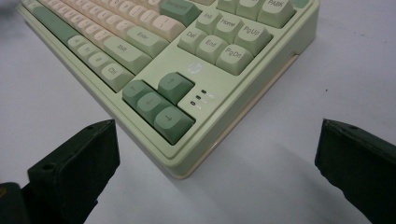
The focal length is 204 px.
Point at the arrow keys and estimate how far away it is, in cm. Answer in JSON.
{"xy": [160, 105], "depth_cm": 12.1}
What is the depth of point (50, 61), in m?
0.230
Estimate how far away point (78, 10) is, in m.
0.227
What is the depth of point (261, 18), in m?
0.138
